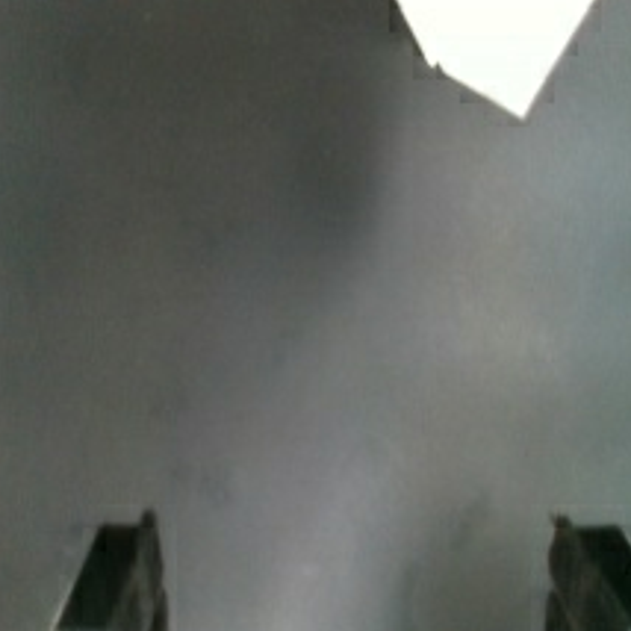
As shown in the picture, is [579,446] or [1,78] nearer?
[1,78]

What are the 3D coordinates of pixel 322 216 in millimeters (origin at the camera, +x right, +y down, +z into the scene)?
(2, -14, 119)

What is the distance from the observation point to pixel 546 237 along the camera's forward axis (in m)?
0.128

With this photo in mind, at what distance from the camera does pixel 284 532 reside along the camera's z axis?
13.9 centimetres

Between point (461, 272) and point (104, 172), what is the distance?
9.2 centimetres

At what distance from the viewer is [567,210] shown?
0.127 m

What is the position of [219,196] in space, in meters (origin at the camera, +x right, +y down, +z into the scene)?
(-0.024, -0.017, 0.115)

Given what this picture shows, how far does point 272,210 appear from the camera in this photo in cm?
11.7

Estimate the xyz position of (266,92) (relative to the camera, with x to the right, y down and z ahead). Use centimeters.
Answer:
(-1.2, -3.0, 11.1)

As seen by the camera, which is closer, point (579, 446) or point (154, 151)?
point (154, 151)

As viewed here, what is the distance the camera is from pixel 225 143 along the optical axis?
4.42 inches

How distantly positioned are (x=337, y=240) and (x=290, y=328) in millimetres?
18

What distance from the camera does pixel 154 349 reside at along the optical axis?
12.2 cm

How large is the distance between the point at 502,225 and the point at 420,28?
0.040 metres

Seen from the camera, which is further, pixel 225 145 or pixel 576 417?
pixel 576 417

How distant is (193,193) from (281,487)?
54 mm

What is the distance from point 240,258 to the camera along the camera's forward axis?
0.390ft

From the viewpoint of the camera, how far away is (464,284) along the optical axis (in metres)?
0.128

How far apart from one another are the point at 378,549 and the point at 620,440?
0.079 meters

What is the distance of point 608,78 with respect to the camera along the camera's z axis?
0.120 m

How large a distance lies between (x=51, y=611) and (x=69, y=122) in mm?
80
